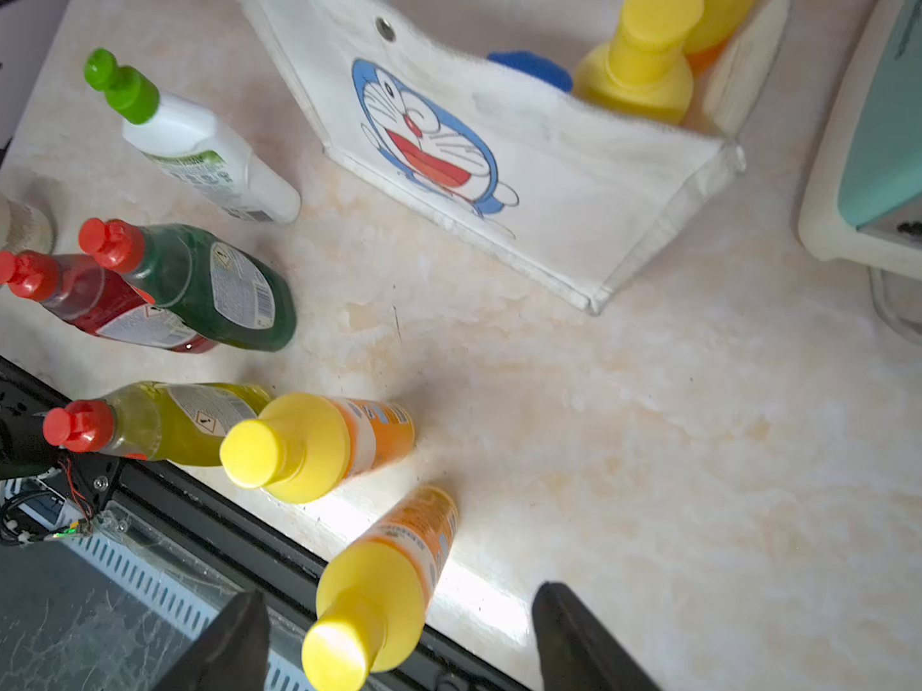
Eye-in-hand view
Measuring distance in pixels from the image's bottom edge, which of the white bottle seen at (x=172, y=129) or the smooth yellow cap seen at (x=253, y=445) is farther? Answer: the white bottle
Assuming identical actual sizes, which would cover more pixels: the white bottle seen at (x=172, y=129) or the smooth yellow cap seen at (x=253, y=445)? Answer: the smooth yellow cap
